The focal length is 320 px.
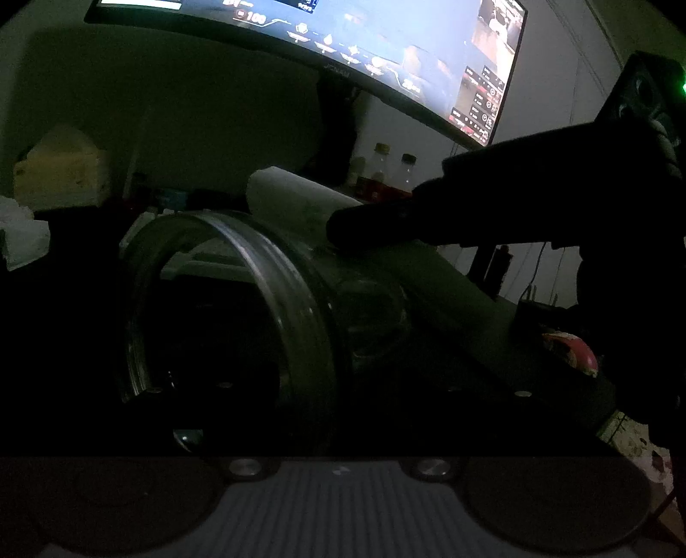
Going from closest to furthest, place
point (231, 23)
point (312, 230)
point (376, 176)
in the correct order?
1. point (312, 230)
2. point (231, 23)
3. point (376, 176)

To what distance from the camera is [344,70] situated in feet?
1.100

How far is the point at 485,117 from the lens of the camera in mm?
504

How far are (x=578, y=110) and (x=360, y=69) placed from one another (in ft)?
3.385

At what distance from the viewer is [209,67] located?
0.444 metres

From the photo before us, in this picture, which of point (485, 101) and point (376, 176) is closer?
point (485, 101)

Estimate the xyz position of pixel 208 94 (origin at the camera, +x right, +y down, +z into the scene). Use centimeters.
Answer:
(-24.3, -34.3, 46.7)

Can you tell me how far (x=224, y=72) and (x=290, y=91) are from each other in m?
0.136

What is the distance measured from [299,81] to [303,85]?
1.1 cm

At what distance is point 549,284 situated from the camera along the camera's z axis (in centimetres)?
95.7

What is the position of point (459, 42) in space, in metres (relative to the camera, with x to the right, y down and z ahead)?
(0.200, -0.416, 0.407)

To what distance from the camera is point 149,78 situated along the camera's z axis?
0.403 m

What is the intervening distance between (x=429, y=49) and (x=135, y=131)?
0.510 meters

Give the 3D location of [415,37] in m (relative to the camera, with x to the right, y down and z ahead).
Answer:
(0.107, -0.366, 0.362)

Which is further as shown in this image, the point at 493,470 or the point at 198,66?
the point at 198,66

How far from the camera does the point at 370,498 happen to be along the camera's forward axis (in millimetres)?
47

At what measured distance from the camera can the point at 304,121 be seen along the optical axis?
0.567m

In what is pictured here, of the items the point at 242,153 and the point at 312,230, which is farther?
the point at 242,153

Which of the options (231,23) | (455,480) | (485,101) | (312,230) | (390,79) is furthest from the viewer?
(485,101)

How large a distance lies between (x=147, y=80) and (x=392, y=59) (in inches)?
16.59

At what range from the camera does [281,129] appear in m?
0.554

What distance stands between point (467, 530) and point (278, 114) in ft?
2.086

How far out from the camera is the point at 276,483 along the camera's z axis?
0.051 metres
